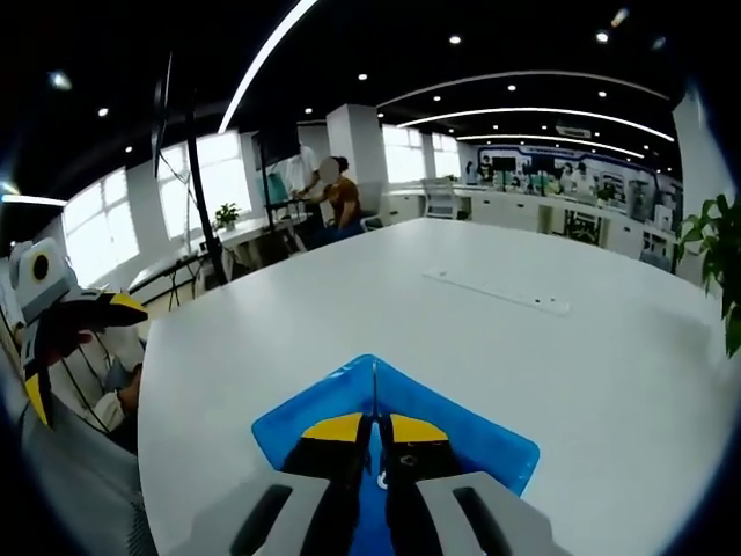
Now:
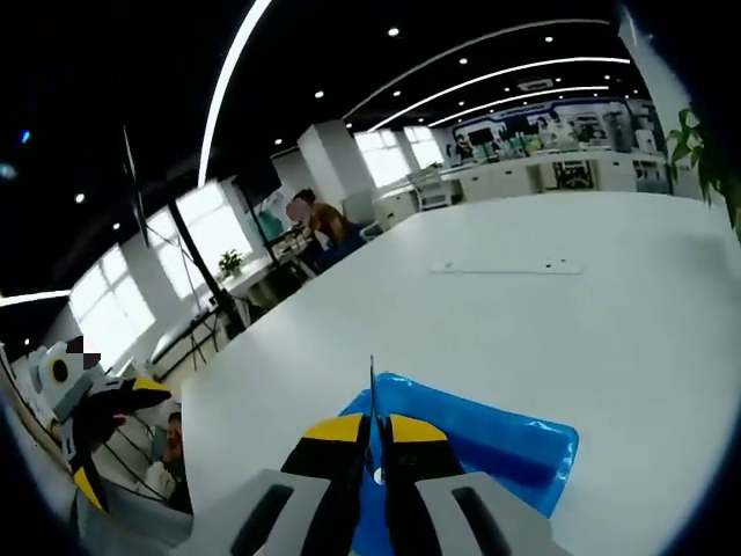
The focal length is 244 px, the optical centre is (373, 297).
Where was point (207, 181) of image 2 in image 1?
[228, 129]
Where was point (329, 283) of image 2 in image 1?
[321, 260]
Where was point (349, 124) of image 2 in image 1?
[381, 114]
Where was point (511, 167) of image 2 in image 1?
[524, 201]
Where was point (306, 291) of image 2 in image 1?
[296, 262]
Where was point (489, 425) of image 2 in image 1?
[456, 426]
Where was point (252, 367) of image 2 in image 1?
[228, 321]
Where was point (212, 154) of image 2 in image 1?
[241, 105]
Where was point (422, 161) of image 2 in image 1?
[439, 170]
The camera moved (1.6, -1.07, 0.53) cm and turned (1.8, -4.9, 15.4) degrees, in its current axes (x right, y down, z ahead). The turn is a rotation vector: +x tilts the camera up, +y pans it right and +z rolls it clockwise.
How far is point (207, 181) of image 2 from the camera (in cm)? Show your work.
Same point in image 1: (228, 129)
Lens distortion: too large to triangulate
Estimated depth ≈ 331.3 cm
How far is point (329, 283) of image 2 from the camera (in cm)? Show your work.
Same point in image 1: (321, 260)
Lens distortion: small
With the camera's turn undone = (321, 260) rotated by (-1.8, 4.9, -15.4) degrees = (336, 280)
Shift in x = 336 − 329 = 7 px, too small to triangulate
Estimated depth ≈ 68.9 cm
